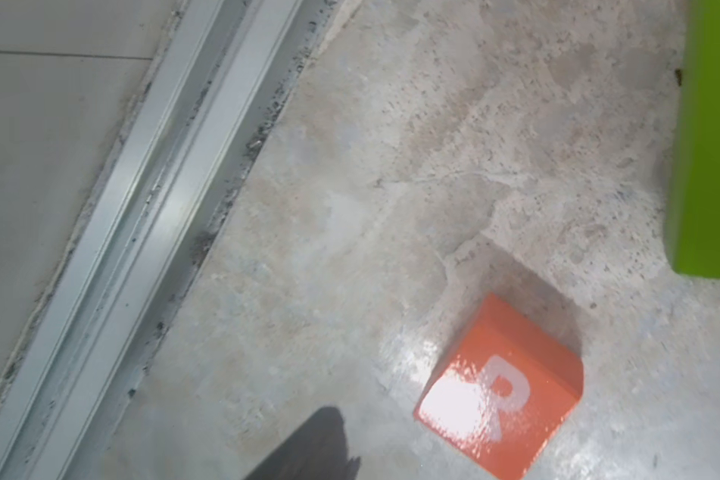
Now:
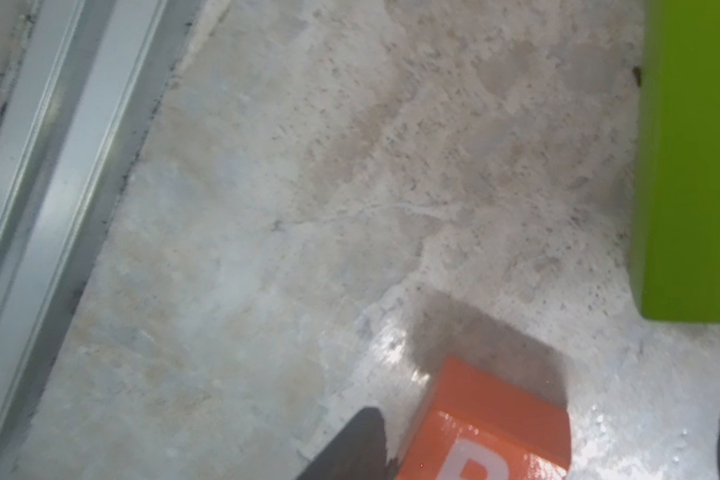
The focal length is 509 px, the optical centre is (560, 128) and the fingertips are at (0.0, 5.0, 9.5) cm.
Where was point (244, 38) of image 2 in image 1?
[369, 31]
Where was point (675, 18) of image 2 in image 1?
[710, 28]
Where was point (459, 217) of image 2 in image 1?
[525, 186]
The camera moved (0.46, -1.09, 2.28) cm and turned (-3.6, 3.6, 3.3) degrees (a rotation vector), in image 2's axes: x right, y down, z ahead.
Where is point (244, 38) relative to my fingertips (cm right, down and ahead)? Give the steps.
In image 1: (369, 31)
Lens distortion: small
Corrected for the turn = (369, 31) rotated by (3.6, -3.6, -3.3) degrees = (322, 7)
Parallax in x = 322 - 244 = 78 px
Pixels from centre = 322 - 560 = -238 px
Depth = (focal length × move right - pixels from centre × move ahead) / parallax = (509 × 0.46 - (-238) × 2.28) / 78 = (234.14 - (-542.64)) / 78 = 776.78 / 78 = 10.0 cm
Right of the camera = (x - centre x) × depth / focal length = (244 - 560) × 10.0 / 509 = -6.2 cm
Down from the camera = (y - centre y) × depth / focal length = (38 - 128) × 10.0 / 509 = -1.8 cm
Offset = (right, down, depth) - fingertips = (-6.2, -1.8, 10.0) - (0.0, 5.0, 9.5) = (-6.2, -6.8, 0.5) cm
Would closing now pinch that exact spot? no
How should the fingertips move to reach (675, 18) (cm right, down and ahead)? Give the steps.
In image 1: (710, 28)
Lens distortion: small
Corrected for the turn = (710, 28) rotated by (3.6, -3.6, -3.3) degrees = (671, -11)
Parallax in y = -11 - 18 = -29 px
Pixels from centre = -11 - 128 = -139 px
Depth = (focal length × move down - pixels from centre × move ahead) / parallax = (509 × (-1.09) - (-139) × 2.28) / (-29) = (-554.81 - (-316.92)) / (-29) = -237.89 / (-29) = 8.2 cm
Right of the camera = (x - centre x) × depth / focal length = (675 - 560) × 8.2 / 509 = 1.9 cm
Down from the camera = (y - centre y) × depth / focal length = (18 - 128) × 8.2 / 509 = -1.8 cm
Offset = (right, down, depth) - fingertips = (1.9, -1.8, 8.2) - (0.0, 5.0, 9.5) = (1.9, -6.8, -1.3) cm
Would closing now pinch that exact spot? no
